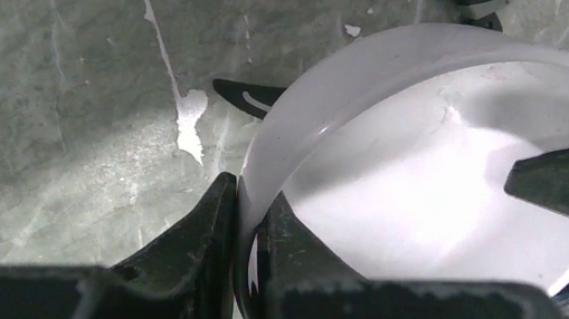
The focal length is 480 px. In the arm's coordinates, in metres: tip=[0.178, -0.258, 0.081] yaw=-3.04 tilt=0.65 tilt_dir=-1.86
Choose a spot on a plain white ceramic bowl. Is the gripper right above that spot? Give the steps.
Plain white ceramic bowl: at (396, 134)
Spot straight below the gripper: (213, 120)
Offset right in the picture ≈ 0.044 m
Offset up in the picture ≈ 0.015 m, ignoring height (the point only appears below the landing spot because of the viewpoint)
Picture right, in the arm's axes = (cos(yaw), sin(yaw)) = (cos(-3.04), sin(-3.04)) = (-0.995, -0.101)
Picture up, in the arm's axes = (-sin(yaw), cos(yaw)) = (0.101, -0.995)
Move = offset right · picture right + offset up · picture up = 0.044 · (-0.995, -0.101) + 0.015 · (0.101, -0.995) = (-0.042, -0.019) m
New position = tip + move = (0.178, -0.258) + (-0.042, -0.019) = (0.136, -0.277) m
Distance to move = √((-0.042)² + (-0.019)²) = 0.046 m
Lined up (within 0.02 m)? 0.046 ≥ 0.02, so no
